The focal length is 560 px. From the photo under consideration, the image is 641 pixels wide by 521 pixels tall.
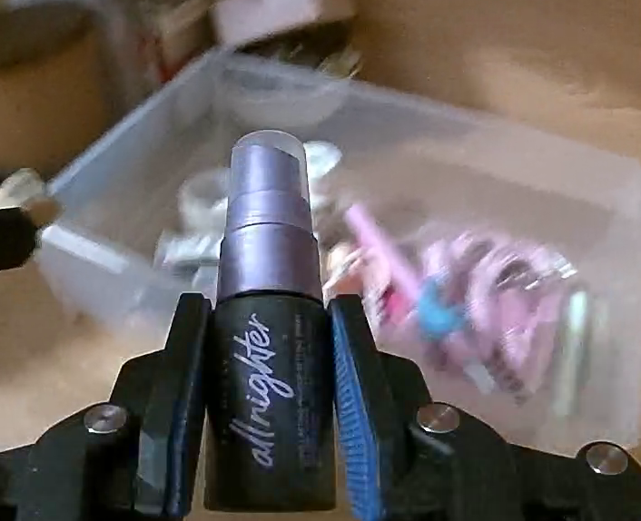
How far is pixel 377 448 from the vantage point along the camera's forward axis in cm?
8.0

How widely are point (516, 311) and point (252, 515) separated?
0.489 feet

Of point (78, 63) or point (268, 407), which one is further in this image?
point (78, 63)

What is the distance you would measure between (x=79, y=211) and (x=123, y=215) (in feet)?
0.118

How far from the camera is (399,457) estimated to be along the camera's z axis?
0.080 metres

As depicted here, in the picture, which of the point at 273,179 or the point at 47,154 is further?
the point at 47,154

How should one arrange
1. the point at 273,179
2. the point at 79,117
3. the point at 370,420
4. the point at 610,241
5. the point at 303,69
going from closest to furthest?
the point at 370,420 < the point at 273,179 < the point at 610,241 < the point at 79,117 < the point at 303,69

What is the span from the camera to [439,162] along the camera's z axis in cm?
30.4

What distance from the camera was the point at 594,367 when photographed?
232 millimetres

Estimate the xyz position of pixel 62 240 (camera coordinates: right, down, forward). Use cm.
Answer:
(-10.8, -0.6, 21.8)

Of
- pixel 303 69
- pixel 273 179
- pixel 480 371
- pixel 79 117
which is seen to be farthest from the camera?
pixel 303 69

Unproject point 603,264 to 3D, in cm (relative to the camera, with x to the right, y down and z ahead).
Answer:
(15.4, 0.7, 27.9)

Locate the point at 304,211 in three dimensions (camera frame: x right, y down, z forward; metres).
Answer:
(-0.004, -0.011, 0.131)

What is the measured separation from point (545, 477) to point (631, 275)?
17.4 cm

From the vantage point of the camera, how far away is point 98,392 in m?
0.250

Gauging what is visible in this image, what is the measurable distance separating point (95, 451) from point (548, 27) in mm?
361

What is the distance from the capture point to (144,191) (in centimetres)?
29.7

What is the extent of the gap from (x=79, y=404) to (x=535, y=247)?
0.791 feet

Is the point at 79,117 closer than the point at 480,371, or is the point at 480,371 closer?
the point at 480,371

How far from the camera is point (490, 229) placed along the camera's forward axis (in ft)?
1.049

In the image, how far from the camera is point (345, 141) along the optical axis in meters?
0.321

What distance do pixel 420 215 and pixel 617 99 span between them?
0.551ft

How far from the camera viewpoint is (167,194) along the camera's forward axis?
317mm
